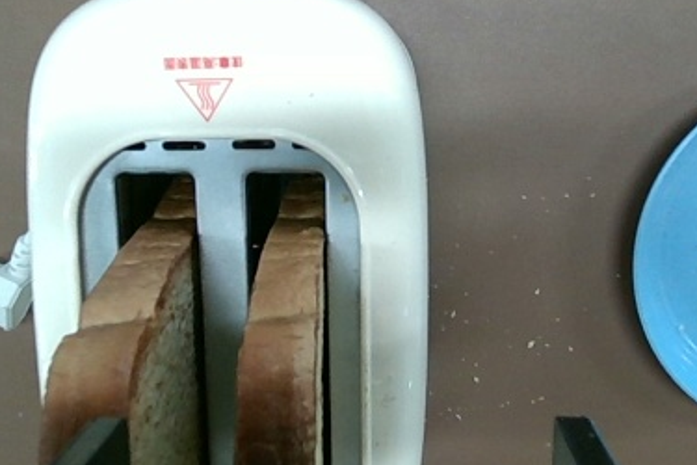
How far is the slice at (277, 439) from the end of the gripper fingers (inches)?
About 0.6 inches

